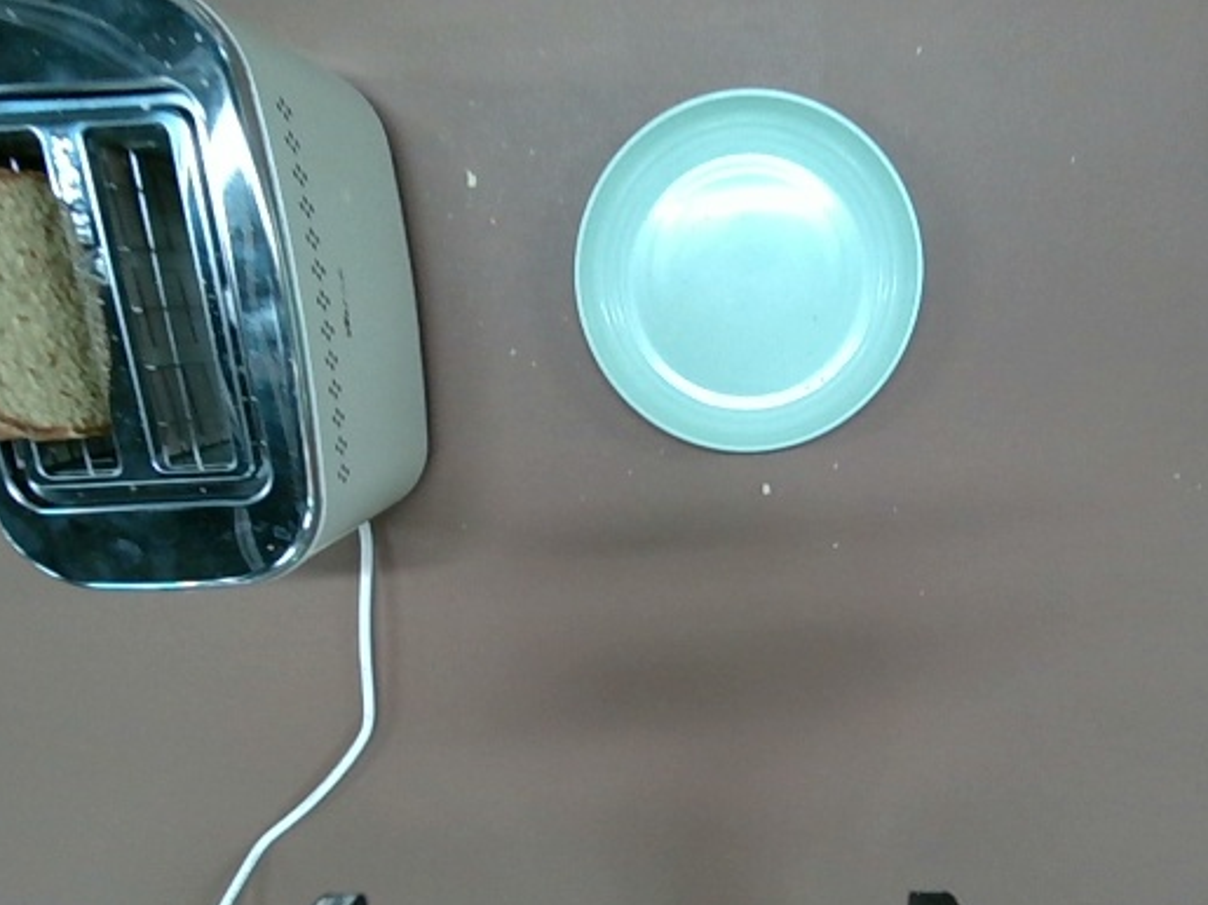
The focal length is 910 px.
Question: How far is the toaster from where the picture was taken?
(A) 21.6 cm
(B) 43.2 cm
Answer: B

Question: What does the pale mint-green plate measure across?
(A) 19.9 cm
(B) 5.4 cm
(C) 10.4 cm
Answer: A

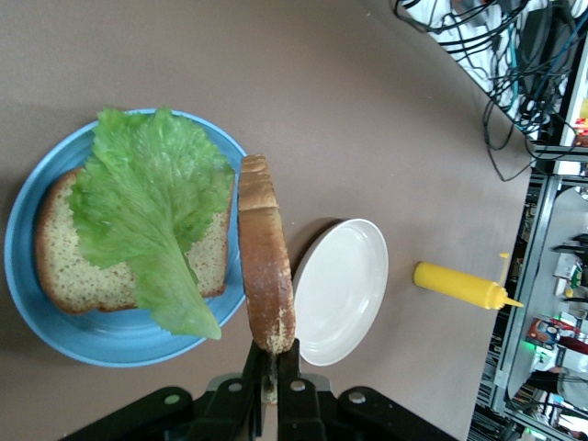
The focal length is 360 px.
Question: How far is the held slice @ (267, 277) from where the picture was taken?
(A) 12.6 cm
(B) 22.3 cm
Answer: A

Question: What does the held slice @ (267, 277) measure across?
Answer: 1.7 cm

